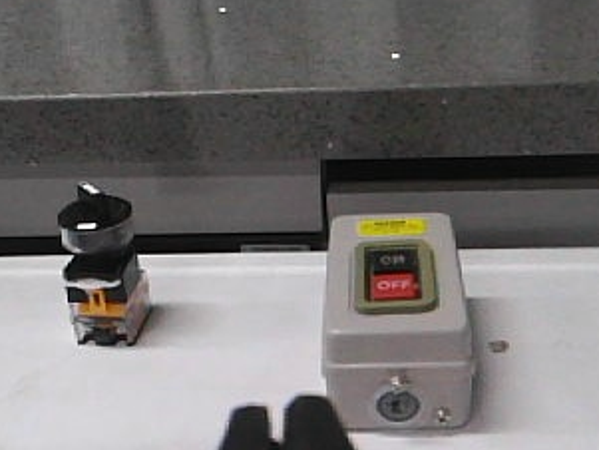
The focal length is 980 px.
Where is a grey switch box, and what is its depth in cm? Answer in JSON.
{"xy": [395, 315], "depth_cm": 38.2}
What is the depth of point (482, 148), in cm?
49.0
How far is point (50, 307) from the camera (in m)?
0.504
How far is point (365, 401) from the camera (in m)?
0.387
